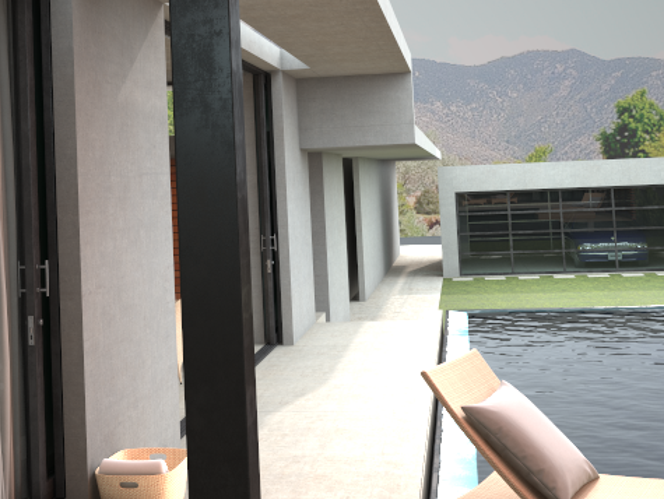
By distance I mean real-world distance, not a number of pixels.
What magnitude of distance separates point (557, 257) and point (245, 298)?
29.7 m

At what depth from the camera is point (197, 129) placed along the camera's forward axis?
244cm

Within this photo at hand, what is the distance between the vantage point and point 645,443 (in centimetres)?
926

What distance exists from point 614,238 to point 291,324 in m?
18.2

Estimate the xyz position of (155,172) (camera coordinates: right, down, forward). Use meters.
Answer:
(-1.19, -0.52, 8.34)

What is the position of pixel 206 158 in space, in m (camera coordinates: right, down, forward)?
(-0.25, -0.18, 2.44)

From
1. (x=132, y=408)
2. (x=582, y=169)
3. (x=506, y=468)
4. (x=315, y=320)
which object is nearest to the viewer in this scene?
(x=506, y=468)

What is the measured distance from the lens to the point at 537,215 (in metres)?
31.7

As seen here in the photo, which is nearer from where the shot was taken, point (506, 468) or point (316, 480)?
point (506, 468)

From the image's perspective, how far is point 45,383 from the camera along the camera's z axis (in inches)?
263

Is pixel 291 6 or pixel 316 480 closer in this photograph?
pixel 316 480

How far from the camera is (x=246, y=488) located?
2475 mm

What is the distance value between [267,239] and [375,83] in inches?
109

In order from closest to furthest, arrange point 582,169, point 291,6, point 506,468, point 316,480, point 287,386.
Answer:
1. point 506,468
2. point 316,480
3. point 291,6
4. point 287,386
5. point 582,169

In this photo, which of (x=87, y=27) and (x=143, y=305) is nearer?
(x=87, y=27)

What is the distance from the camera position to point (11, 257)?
21.5 ft

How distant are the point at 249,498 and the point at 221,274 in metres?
0.43

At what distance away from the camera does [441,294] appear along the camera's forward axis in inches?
1077

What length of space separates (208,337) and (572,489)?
331cm

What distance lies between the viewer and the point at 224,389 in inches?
97.2

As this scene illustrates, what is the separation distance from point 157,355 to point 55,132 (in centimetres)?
216

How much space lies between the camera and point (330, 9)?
31.1ft

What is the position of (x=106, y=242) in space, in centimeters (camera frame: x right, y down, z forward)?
(-130, -4, 712)
